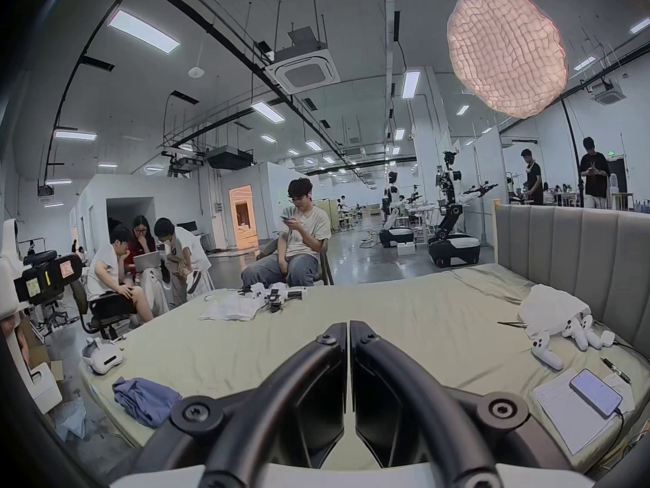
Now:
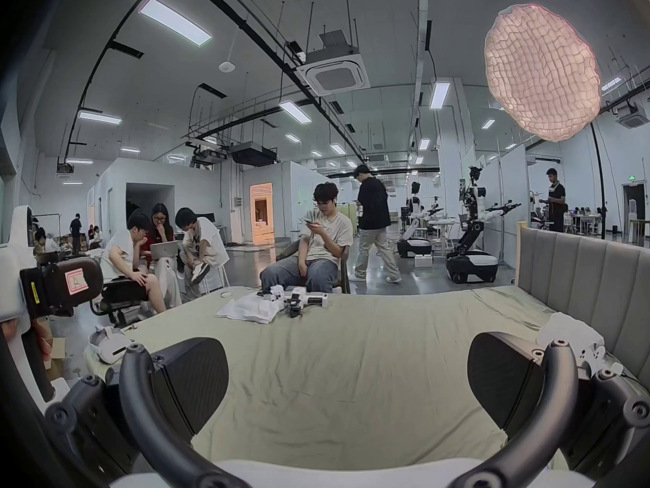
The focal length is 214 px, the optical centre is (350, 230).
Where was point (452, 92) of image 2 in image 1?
[424, 80]
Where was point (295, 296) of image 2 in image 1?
[274, 291]
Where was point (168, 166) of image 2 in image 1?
[146, 178]
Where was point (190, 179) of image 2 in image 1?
[169, 189]
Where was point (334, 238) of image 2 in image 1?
[312, 233]
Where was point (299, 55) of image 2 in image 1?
[268, 54]
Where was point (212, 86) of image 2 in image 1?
[184, 93]
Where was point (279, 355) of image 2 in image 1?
[260, 348]
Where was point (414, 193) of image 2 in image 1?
[391, 183]
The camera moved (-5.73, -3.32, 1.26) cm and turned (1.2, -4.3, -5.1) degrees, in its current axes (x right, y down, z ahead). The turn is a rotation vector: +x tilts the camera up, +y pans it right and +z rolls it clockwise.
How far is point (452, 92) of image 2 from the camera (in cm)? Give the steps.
In image 1: (424, 80)
Lens distortion: too large to triangulate
Estimated depth ≈ 524.9 cm
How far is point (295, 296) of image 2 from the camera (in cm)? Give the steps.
In image 1: (274, 291)
Lens distortion: small
With the camera's turn undone = (274, 291) rotated by (-1.2, 4.3, 5.1) degrees = (286, 288)
Shift in x = 286 - 295 = -9 px, too small to triangulate
Estimated depth ≈ 102.0 cm
